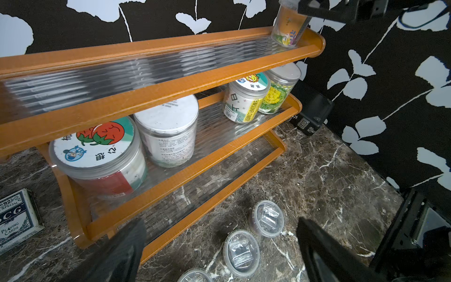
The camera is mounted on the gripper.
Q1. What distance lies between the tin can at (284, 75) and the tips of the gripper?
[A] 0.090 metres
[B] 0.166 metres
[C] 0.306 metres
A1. C

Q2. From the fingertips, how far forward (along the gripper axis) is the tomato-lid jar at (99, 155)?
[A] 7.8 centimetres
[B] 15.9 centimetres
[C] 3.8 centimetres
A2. A

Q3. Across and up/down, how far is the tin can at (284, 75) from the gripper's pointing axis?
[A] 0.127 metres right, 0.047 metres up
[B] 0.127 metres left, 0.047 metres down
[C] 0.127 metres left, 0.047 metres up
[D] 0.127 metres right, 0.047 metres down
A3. A

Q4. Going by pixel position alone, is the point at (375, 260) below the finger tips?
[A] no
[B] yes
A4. B

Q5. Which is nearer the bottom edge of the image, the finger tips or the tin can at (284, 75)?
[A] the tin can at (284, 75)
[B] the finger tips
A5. B

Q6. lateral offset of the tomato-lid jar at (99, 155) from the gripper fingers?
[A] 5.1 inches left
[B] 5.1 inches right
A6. A

